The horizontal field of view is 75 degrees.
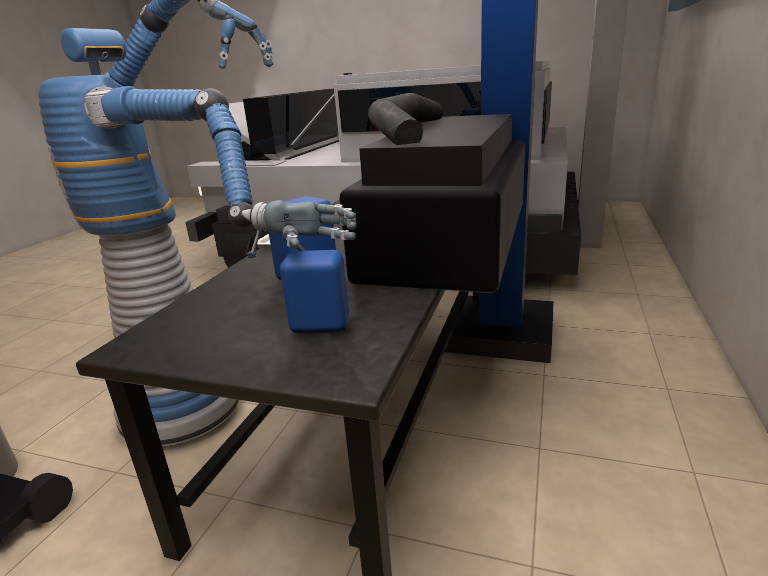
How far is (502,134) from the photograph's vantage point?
216.9cm

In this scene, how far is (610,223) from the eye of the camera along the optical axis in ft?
16.990

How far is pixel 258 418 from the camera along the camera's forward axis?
214.8cm

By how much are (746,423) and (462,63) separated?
490.0 centimetres

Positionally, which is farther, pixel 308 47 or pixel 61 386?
pixel 308 47

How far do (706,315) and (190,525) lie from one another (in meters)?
3.137

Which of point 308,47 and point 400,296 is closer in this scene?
point 400,296

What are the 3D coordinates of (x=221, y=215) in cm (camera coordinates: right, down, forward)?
(-139.2, -62.1, 430.4)

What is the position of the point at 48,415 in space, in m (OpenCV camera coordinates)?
(-1.806, 0.687, 2.705)

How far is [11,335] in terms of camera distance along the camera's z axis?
3.657 m

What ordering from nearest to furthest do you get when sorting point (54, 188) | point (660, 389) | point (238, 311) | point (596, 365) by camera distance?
point (238, 311) < point (660, 389) < point (596, 365) < point (54, 188)

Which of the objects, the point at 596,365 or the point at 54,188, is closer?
the point at 596,365

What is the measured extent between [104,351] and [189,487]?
0.603 metres

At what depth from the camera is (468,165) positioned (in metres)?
1.639

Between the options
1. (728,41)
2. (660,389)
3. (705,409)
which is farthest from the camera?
(728,41)

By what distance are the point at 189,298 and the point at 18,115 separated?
17.734 ft

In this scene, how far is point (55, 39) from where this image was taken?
596.7 centimetres

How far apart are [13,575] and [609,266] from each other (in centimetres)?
411.0

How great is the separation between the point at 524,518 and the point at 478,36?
17.639ft

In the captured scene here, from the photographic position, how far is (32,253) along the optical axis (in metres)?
5.563

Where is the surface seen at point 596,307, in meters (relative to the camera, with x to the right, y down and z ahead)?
(1.460, 0.134, 3.451)

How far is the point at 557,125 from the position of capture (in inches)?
229.48

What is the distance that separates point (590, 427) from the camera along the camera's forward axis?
91.78 inches
